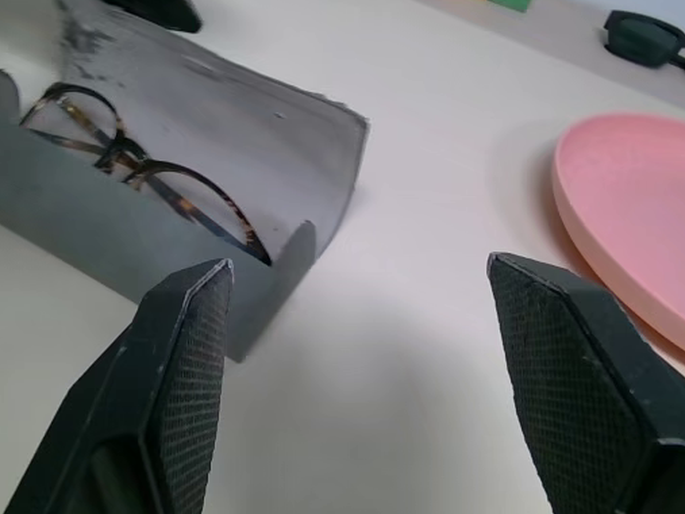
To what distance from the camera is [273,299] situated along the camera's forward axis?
17.9cm

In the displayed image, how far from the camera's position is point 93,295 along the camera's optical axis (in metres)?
0.175

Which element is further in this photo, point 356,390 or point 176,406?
point 356,390

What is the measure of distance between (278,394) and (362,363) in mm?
30

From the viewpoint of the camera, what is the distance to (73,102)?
0.229 meters

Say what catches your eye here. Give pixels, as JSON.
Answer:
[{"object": "case", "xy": [137, 187]}, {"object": "pink plate", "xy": [662, 213]}]

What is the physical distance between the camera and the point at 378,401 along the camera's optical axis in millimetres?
167

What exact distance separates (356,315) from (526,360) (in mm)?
107

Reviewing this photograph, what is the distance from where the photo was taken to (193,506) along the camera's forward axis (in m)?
0.073

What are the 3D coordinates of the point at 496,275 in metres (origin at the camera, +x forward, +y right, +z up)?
(0.104, 0.029, -0.003)

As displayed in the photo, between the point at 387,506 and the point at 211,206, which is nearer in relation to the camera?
the point at 387,506

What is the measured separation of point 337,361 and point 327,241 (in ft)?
0.190

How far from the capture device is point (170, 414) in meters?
0.063

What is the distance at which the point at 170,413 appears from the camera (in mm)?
63

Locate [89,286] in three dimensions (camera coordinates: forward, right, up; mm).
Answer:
(177, -86, -10)

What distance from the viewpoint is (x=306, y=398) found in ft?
0.535

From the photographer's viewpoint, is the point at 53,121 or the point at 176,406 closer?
the point at 176,406
